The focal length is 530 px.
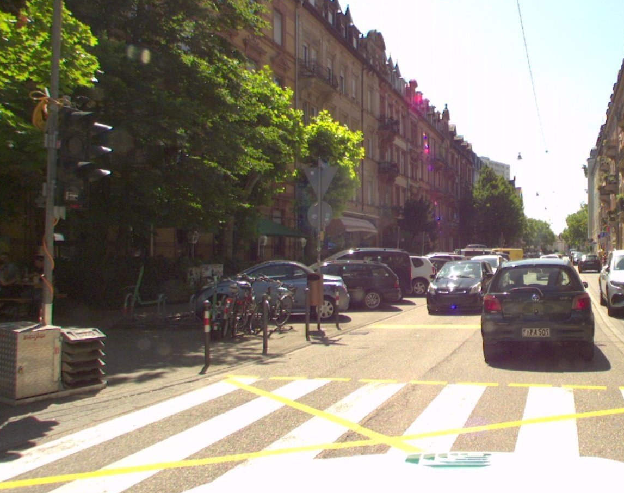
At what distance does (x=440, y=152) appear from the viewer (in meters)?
61.4

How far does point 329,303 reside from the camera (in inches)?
472

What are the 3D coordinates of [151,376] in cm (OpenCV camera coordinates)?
(-197, 168, 764)

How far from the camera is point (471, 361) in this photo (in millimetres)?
7395

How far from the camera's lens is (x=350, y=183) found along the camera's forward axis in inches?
990

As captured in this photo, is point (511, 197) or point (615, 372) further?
point (511, 197)

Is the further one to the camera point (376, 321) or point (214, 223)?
point (214, 223)

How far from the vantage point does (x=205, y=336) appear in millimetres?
11053

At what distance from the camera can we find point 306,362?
8.22m

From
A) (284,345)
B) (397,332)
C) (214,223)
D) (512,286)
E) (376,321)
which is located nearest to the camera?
(512,286)

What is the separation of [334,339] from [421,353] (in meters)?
2.65

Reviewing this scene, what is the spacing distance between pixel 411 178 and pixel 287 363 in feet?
146

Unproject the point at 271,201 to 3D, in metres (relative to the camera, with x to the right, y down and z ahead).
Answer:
(-1.27, -1.71, 21.02)

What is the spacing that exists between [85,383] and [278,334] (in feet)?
15.0

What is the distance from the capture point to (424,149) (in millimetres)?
54799

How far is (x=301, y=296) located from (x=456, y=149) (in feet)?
199

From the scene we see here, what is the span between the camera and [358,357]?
841 centimetres

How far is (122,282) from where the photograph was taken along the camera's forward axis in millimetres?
15287

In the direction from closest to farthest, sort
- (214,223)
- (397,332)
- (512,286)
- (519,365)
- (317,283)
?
(519,365), (512,286), (397,332), (317,283), (214,223)

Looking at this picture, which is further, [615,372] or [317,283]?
[317,283]

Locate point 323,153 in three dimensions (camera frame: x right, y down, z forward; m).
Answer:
(0.83, -4.40, 25.88)

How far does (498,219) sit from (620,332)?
62917 mm

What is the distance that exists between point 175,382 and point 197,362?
110 centimetres
